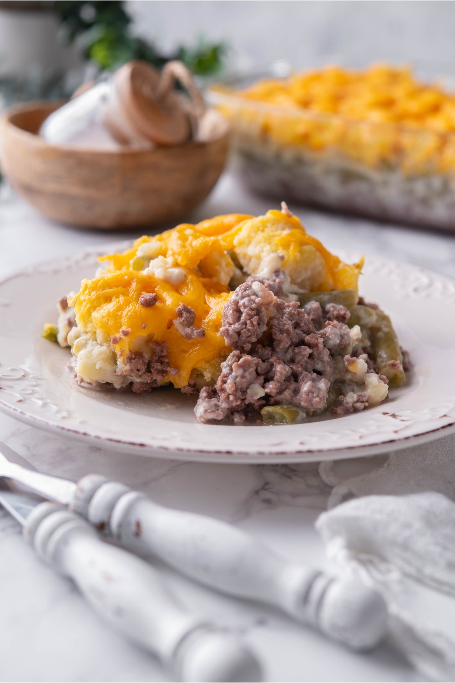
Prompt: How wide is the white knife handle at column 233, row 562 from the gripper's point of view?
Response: 0.7 inches.

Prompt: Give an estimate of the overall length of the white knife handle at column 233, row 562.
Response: 3.7 inches.

